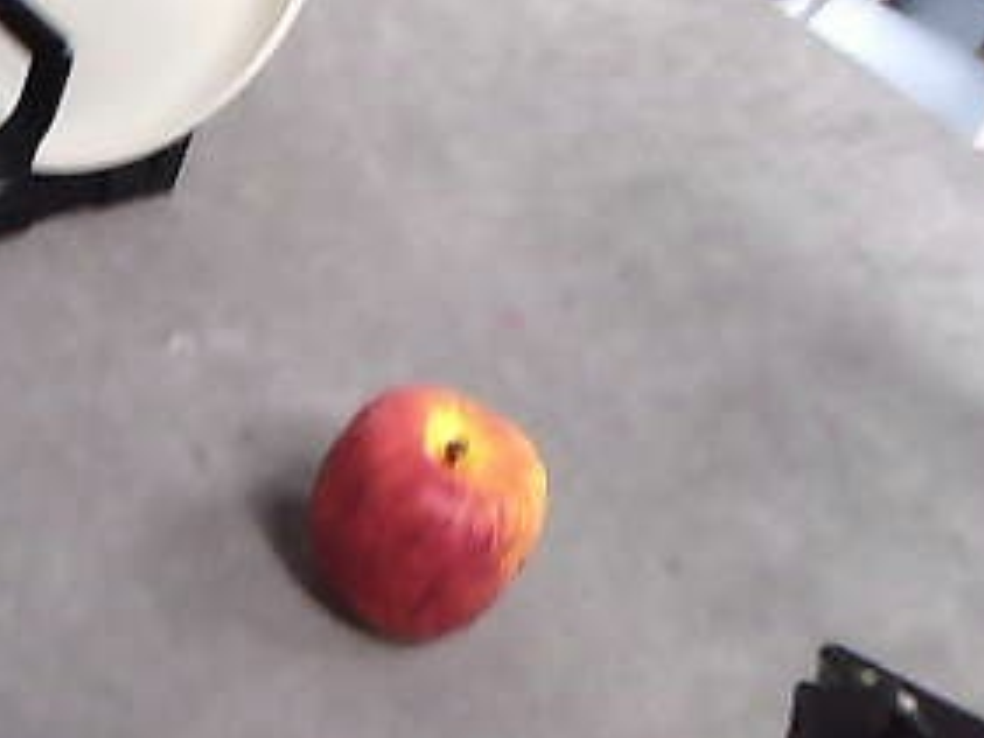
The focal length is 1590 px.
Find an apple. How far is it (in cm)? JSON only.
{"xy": [428, 505], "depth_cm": 47.0}
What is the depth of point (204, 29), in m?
0.585
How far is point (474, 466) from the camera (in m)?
0.481
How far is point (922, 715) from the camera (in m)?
0.117
